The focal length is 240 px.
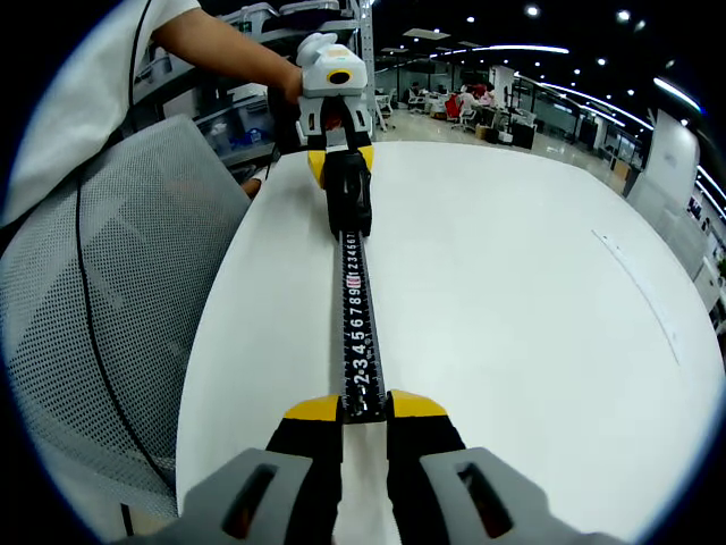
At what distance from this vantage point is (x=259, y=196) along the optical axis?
361 mm

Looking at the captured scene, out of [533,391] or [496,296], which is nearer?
[533,391]

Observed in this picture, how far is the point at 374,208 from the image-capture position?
0.306m

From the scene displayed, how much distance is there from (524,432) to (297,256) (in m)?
0.258

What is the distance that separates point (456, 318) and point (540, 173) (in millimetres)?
560

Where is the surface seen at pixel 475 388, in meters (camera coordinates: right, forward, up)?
(0.075, 0.142, -0.074)

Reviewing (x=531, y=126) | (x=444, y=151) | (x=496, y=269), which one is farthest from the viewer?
(x=531, y=126)

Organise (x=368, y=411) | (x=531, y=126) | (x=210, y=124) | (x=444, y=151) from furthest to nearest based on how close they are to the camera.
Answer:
1. (x=531, y=126)
2. (x=210, y=124)
3. (x=444, y=151)
4. (x=368, y=411)

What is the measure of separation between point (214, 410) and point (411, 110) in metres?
6.254

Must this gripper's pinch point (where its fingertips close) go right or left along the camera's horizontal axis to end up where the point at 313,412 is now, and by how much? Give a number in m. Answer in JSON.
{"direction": "left", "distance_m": 0.025}

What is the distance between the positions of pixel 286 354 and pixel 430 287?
0.132 meters

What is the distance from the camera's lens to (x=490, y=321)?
17.8 cm

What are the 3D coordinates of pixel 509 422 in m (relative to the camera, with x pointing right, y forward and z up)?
(0.097, 0.120, -0.095)

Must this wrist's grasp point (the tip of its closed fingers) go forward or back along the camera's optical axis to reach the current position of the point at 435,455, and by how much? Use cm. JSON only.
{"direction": "back", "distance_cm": 7.0}

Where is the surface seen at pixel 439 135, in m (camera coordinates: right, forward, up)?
(1.199, 3.301, 2.406)

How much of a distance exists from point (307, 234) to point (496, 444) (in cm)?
27.2

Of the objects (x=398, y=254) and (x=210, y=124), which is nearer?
(x=398, y=254)

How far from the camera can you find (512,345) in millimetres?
161

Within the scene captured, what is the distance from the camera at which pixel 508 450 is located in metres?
0.107

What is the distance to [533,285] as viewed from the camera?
0.202m

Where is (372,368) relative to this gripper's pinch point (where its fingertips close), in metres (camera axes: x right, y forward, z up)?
(-0.001, 0.004, 0.013)

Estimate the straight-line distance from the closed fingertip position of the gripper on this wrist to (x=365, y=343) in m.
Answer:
0.030

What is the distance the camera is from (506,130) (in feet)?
10.543

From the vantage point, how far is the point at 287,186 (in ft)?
1.243

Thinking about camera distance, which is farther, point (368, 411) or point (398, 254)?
point (398, 254)

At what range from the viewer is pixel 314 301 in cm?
20.2

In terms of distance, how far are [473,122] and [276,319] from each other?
516.4 cm
